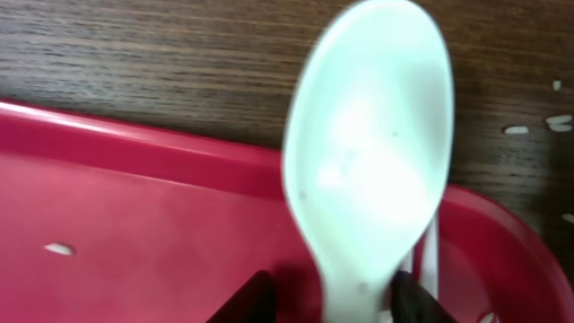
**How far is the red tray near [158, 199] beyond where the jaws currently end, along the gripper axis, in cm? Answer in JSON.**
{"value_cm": 1.2}

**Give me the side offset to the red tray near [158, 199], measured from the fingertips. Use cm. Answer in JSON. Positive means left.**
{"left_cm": 4.7}

